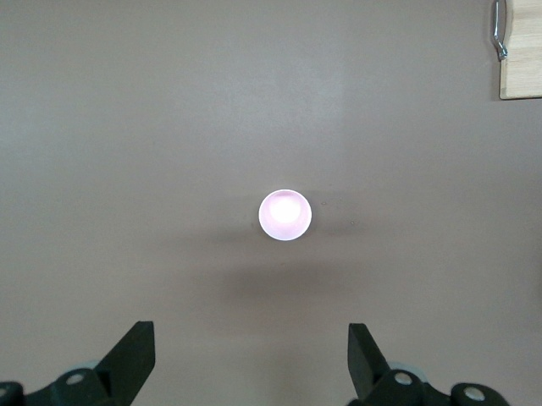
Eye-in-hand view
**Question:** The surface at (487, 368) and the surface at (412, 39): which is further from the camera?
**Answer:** The surface at (487, 368)

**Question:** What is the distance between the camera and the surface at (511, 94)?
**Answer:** 50.9 centimetres

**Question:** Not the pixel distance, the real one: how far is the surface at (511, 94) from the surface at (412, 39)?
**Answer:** 17.8 centimetres

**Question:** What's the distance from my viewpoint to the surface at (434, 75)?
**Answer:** 51.6 centimetres

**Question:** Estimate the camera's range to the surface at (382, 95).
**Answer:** 52.4 centimetres

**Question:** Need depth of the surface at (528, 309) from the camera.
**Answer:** 57.9 centimetres

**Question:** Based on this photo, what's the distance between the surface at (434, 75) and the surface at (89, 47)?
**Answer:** 55.3 centimetres

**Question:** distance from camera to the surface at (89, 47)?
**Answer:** 52.3 centimetres

